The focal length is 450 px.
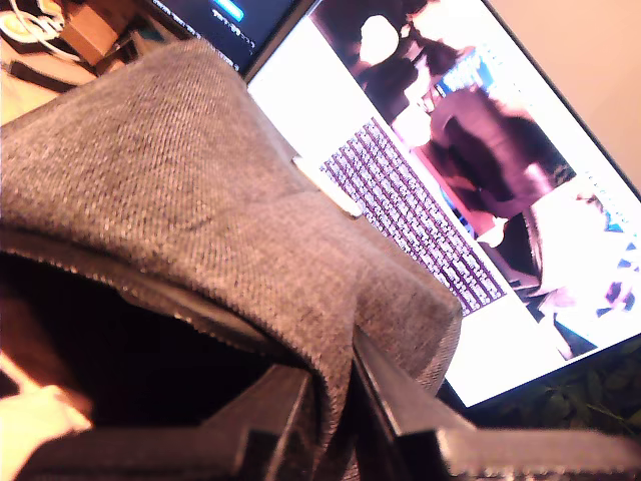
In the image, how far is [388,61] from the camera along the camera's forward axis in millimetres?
553

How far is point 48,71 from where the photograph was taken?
0.607 m

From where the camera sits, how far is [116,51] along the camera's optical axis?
0.679m

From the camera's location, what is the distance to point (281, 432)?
7.5cm

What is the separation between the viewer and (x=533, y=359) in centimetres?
55.7

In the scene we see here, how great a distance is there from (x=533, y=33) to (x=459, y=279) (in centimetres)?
29.1

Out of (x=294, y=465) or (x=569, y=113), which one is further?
(x=569, y=113)

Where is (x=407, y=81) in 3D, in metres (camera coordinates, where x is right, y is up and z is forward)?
(0.096, 0.195, 0.549)

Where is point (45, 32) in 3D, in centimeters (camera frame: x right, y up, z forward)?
(-38.1, 28.5, 61.3)

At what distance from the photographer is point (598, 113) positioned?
19.19 inches

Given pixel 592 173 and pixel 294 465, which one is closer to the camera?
pixel 294 465

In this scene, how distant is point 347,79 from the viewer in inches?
22.90

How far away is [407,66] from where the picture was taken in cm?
54.5

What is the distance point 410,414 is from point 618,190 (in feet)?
1.642

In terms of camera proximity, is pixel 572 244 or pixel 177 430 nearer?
pixel 177 430

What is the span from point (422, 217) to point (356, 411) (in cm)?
49.2

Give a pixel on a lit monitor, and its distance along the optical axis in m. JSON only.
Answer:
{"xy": [481, 180], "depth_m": 0.536}
